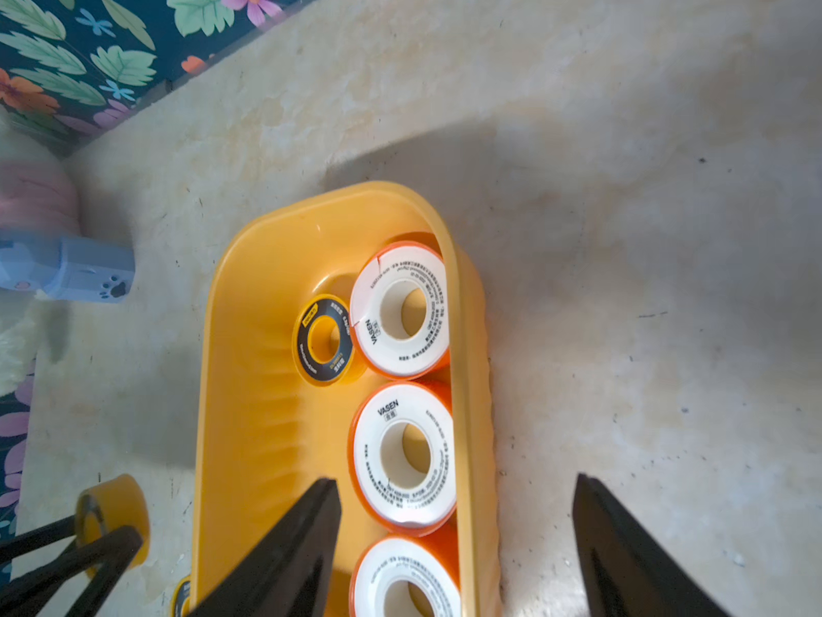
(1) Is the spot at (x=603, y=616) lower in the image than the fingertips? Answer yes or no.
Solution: Yes
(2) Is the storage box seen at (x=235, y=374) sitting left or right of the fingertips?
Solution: Left
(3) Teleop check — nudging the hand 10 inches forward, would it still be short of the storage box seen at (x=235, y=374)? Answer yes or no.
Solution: No
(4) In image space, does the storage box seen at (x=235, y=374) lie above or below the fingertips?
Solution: Above
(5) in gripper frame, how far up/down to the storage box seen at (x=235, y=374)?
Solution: Down: 1.8 inches
